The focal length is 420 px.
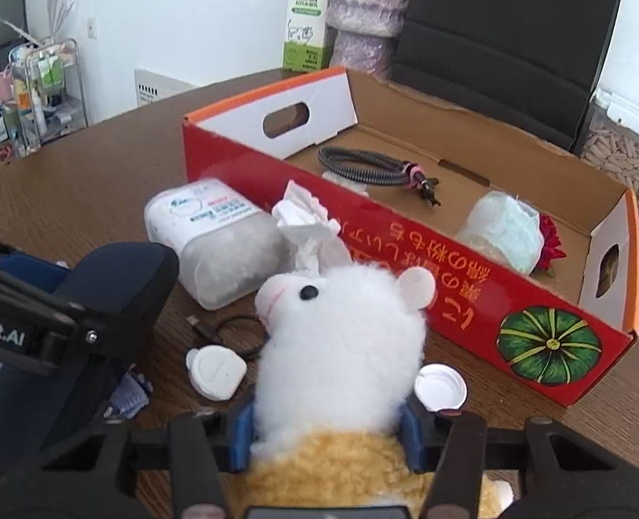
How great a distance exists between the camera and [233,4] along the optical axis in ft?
2.627

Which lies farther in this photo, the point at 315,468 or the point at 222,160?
the point at 222,160

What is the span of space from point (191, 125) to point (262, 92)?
8.9 centimetres

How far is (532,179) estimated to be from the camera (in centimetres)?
37.5

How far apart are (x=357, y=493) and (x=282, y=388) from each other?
0.038m

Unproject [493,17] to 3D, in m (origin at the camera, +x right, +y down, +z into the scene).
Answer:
(0.204, -0.294, 0.406)

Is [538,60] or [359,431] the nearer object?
[359,431]

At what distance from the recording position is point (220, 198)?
26.4cm

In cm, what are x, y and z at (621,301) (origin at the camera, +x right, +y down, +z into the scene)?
(18.4, 2.1, 20.5)

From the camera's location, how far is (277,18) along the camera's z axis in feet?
2.454

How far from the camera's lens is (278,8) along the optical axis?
2.411 ft

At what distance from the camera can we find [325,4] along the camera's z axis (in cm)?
56.7

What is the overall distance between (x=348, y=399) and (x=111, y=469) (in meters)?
0.067

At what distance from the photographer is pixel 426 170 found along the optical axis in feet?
1.356

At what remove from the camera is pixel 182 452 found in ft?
0.240

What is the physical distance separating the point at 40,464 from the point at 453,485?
0.077 m

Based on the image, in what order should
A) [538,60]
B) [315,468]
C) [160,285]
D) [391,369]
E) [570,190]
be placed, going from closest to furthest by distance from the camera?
[315,468], [391,369], [160,285], [570,190], [538,60]
